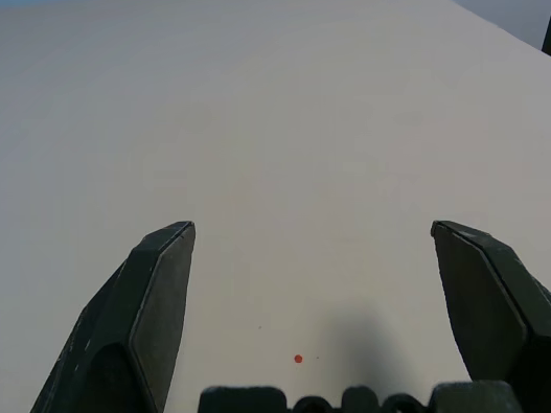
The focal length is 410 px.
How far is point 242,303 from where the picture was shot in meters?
0.161

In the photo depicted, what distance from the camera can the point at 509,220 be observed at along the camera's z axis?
0.179 meters

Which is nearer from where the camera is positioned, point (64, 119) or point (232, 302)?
point (232, 302)

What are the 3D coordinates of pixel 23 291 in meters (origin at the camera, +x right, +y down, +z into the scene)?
(-0.112, 0.038, 0.183)

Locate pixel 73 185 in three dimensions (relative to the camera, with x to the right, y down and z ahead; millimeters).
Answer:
(-124, -13, 254)

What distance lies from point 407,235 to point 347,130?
0.106 metres

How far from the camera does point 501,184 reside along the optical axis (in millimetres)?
200

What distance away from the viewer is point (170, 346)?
0.097 meters

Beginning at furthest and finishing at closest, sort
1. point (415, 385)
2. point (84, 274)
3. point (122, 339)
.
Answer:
point (84, 274) → point (415, 385) → point (122, 339)

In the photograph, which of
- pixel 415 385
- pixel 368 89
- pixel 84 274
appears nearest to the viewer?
pixel 415 385

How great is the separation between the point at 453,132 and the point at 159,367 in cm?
22.0

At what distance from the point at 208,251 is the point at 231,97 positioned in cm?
18.1

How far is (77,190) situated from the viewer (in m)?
0.249

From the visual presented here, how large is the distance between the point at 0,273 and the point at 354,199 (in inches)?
6.81

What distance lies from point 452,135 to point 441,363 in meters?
0.156

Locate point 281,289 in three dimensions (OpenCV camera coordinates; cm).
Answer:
(0.2, 3.3, 16.4)

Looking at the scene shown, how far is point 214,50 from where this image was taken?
43.5 centimetres

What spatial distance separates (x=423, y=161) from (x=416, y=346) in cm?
11.9

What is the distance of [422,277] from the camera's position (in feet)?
0.522

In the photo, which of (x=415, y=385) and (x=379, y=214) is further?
(x=379, y=214)

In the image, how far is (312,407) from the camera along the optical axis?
62mm

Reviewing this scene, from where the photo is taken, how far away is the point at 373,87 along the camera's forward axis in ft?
1.038
